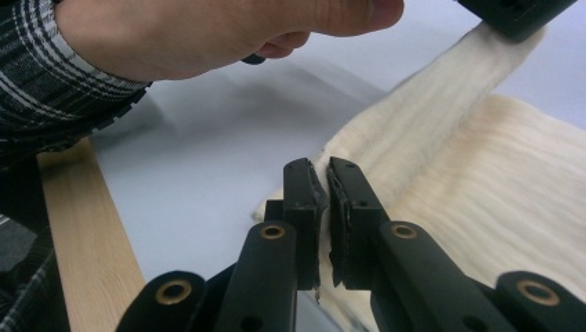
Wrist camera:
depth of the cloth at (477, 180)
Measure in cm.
around 15.2 cm
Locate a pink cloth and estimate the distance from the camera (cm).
can't see any pink cloth
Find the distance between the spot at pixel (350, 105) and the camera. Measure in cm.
around 19.8 cm
